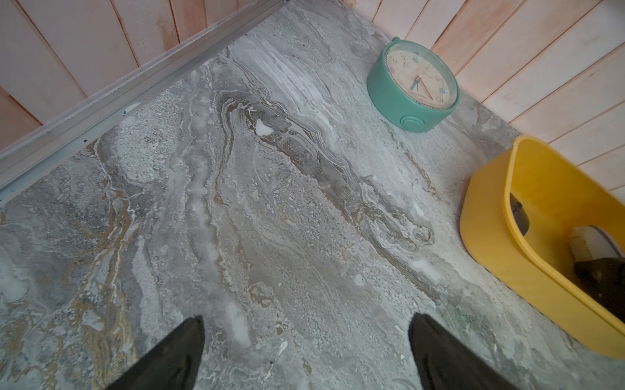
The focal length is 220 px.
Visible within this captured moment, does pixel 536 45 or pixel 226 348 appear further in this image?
pixel 536 45

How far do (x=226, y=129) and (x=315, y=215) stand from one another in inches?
4.93

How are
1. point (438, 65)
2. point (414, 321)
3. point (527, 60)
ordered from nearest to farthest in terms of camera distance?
point (414, 321), point (438, 65), point (527, 60)

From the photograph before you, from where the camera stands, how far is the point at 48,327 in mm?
141

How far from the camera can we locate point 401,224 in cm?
24.3

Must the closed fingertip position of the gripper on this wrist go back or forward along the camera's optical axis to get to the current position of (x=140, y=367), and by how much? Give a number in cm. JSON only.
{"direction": "back", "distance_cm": 3.0}

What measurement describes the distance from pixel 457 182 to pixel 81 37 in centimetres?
44.5

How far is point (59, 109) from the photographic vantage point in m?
0.227

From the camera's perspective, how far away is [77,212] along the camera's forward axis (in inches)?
6.58

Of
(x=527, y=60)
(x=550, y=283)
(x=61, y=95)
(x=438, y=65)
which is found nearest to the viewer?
(x=550, y=283)

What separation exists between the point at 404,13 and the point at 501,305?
443 millimetres

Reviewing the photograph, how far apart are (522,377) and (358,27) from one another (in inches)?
18.64

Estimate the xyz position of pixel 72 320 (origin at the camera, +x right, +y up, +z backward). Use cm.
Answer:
(-15.6, -7.6, -14.5)

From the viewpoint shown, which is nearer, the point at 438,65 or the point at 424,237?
the point at 424,237

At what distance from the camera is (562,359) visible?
23.4 centimetres

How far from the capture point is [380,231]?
0.232 m

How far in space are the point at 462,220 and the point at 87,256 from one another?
345mm

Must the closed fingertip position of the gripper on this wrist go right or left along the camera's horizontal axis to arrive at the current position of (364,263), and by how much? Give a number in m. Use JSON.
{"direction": "right", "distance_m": 0.056}

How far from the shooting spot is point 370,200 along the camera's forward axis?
243 mm

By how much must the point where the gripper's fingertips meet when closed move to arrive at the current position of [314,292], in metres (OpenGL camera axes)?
(0.006, -0.027, -0.097)

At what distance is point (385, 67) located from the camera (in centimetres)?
27.8

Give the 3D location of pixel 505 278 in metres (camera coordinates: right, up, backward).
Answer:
(0.200, -0.075, -0.220)

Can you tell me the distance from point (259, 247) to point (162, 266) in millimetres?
74

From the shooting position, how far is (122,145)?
194mm

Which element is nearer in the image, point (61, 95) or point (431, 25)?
point (61, 95)

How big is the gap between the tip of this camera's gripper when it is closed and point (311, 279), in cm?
10.2

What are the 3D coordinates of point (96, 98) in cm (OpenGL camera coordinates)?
(-24.1, 10.9, -25.0)
